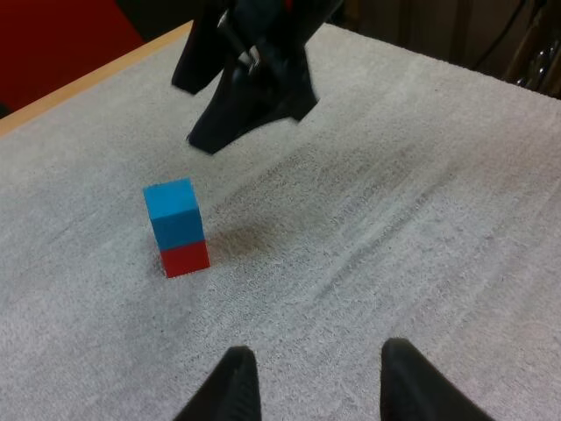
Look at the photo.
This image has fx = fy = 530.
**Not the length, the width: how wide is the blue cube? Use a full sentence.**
The blue cube is approximately 3.9 cm in width.

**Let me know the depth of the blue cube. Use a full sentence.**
The distance from the camera to the blue cube is 42.9 cm.

